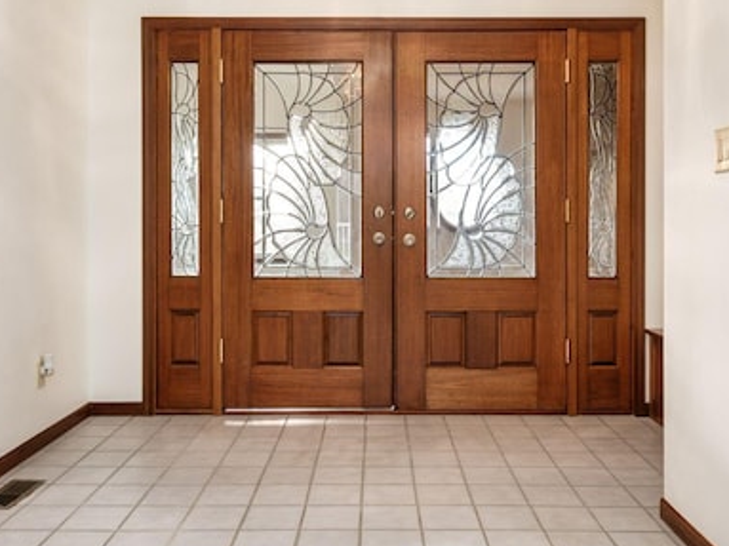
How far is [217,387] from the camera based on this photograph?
4381 millimetres

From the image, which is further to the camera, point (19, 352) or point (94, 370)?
point (94, 370)

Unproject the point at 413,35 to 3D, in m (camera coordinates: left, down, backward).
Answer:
(-0.27, -1.30, -4.24)

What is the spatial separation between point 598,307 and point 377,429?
137 cm

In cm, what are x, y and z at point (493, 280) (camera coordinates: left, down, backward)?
(-71, 4, -429)

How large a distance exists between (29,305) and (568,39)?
3039 millimetres

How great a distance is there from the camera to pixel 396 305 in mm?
4327

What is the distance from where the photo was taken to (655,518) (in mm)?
2801

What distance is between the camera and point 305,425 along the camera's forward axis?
13.7 feet

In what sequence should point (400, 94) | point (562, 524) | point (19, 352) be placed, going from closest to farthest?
point (562, 524), point (19, 352), point (400, 94)

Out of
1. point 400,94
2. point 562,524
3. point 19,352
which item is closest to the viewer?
point 562,524

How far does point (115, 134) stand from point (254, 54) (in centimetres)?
88

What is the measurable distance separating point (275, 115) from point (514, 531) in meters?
2.58

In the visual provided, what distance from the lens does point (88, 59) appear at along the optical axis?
4.33m

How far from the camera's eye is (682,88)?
2558 mm

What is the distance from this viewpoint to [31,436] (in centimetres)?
369

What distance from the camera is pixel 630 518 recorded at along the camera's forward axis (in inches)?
111

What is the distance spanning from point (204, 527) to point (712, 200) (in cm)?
199

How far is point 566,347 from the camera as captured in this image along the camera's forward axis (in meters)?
4.29

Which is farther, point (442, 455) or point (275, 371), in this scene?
point (275, 371)

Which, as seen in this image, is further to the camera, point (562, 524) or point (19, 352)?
point (19, 352)

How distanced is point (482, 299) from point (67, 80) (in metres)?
2.45

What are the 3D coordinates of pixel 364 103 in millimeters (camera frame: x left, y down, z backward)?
(-2, -925, -4272)
